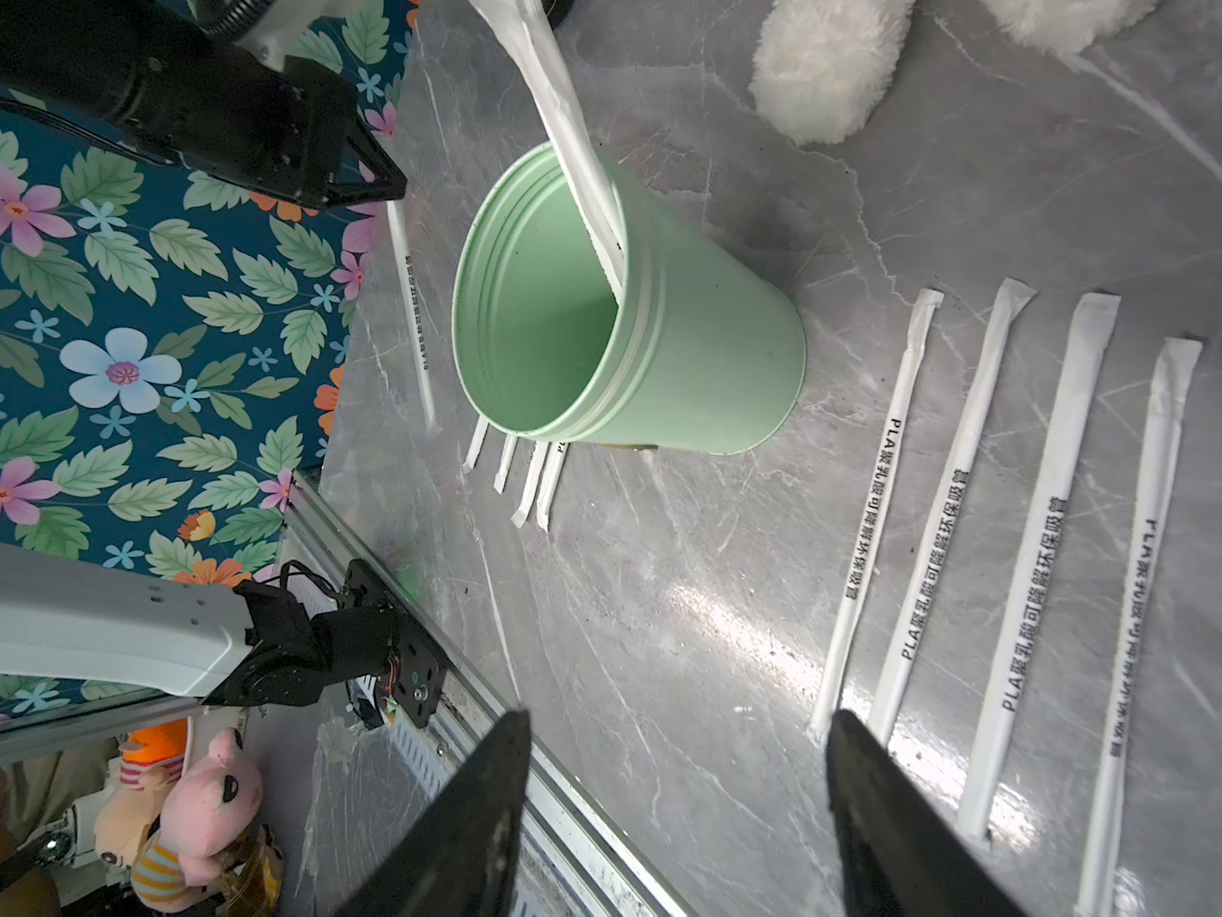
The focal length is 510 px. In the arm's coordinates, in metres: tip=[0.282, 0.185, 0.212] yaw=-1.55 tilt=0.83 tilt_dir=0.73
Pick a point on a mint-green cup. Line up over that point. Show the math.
Mint-green cup: pixel (675, 367)
Going straight down, the gripper lands at: (898, 603)
Offset right in the image ≈ -0.051 m
Offset up in the image ≈ 0.092 m
Image right, in the arm's axes = (cos(yaw), sin(yaw)) = (cos(-1.55), sin(-1.55)) = (0.021, -1.000)
Image up, in the arm's axes = (-sin(yaw), cos(yaw)) = (1.000, 0.021)
Move = offset right × image right + offset up × image up = -0.051 × (0.021, -1.000) + 0.092 × (1.000, 0.021) = (0.091, 0.053) m
New position = tip + move = (0.282, 0.185) + (0.091, 0.053) = (0.373, 0.238) m
Distance to move = √(0.091² + 0.053²) = 0.105 m
Lined up already (within 0.02 m)? 0.105 ≥ 0.02, so no
